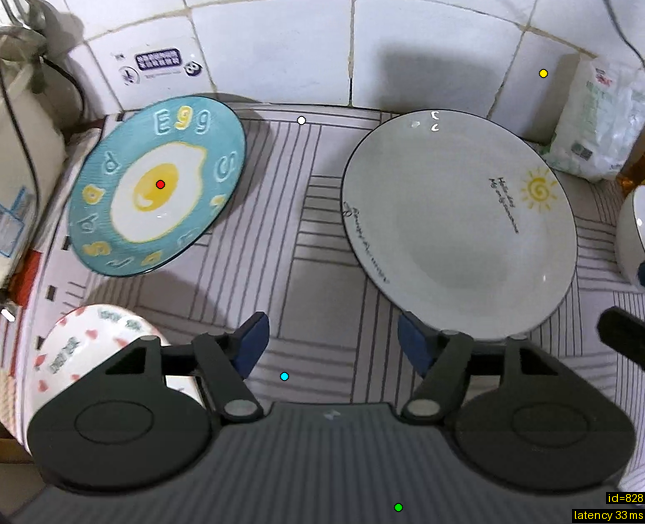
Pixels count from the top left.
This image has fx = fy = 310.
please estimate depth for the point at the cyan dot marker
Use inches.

7.7 in

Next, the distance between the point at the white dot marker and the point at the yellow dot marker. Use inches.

9.8 in

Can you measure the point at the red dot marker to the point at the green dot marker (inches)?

11.7 in

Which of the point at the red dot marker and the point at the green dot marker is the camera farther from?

the point at the red dot marker

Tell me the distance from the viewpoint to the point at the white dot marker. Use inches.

11.1 in

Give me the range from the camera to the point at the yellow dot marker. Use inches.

7.7 in

